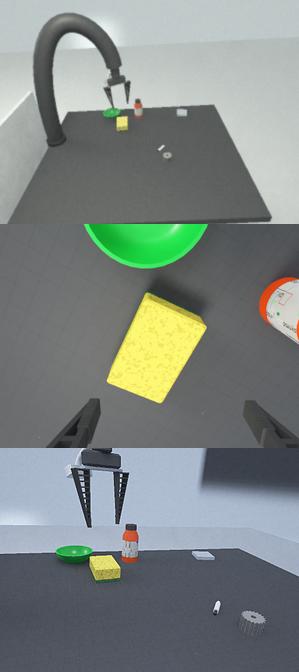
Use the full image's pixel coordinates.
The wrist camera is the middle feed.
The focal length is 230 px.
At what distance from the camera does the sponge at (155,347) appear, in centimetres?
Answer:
approx. 19.6 centimetres
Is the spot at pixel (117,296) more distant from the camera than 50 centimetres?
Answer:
no
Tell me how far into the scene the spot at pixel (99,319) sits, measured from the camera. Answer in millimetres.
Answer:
approx. 222 millimetres
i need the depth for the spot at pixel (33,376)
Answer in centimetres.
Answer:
approx. 24.7 centimetres
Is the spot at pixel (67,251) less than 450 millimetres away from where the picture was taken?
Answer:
yes
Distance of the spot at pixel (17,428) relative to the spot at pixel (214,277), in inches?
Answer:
approx. 10.8 inches
